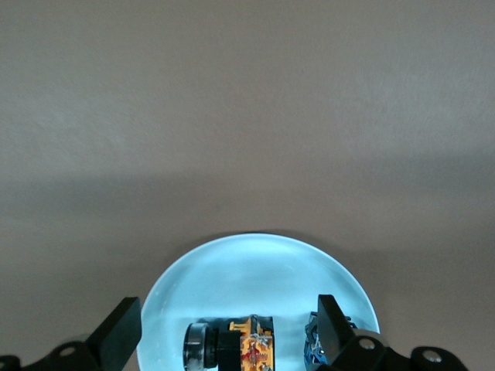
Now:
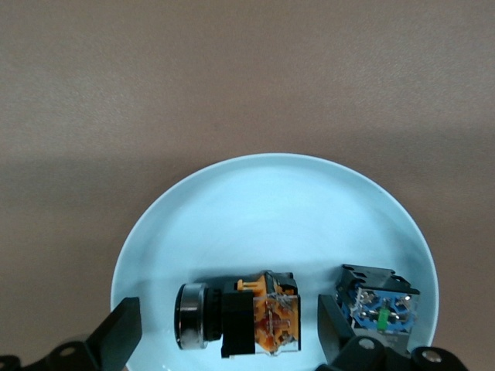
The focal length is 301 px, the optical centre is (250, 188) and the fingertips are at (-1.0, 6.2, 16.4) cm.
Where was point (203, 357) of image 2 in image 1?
out of view
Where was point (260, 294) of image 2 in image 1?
[245, 334]
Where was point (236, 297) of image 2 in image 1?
[228, 335]
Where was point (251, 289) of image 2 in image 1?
[240, 330]
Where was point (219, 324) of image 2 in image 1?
[215, 355]
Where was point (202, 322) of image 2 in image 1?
[203, 353]
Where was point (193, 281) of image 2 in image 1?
[198, 321]
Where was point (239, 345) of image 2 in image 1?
out of view
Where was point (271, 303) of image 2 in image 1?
[253, 341]
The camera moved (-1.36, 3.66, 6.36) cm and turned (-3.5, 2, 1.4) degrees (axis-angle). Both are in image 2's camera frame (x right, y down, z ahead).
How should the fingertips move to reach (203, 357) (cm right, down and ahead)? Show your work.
Same point in image 1: out of view, so can't triangulate
Depth by eye ≈ 19.1 cm
Right of the camera = (x - centre x) * depth / focal length = (203 - 250) * 19.1 / 301 = -3.0 cm
Down from the camera = (y - centre y) * depth / focal length = (357 - 188) * 19.1 / 301 = 10.7 cm
Offset = (right, down, depth) - fingertips = (-3.0, 10.7, 19.1) - (-1.0, 6.2, 16.4) = (-2.0, 4.5, 2.7) cm
Would the fingertips close on that exact spot? no
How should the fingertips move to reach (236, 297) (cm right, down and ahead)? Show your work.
Same point in image 1: (228, 335)
Lens distortion: small, but the point shifts too little to triangulate reliably
Depth by eye ≈ 16.1 cm
Right of the camera = (x - centre x) * depth / focal length = (236 - 250) * 16.1 / 301 = -0.7 cm
Down from the camera = (y - centre y) * depth / focal length = (297 - 188) * 16.1 / 301 = 5.8 cm
Offset = (right, down, depth) - fingertips = (-0.7, 5.8, 16.1) - (-1.0, 6.2, 16.4) = (0.3, -0.4, -0.3) cm
Would the fingertips close on that exact spot? yes
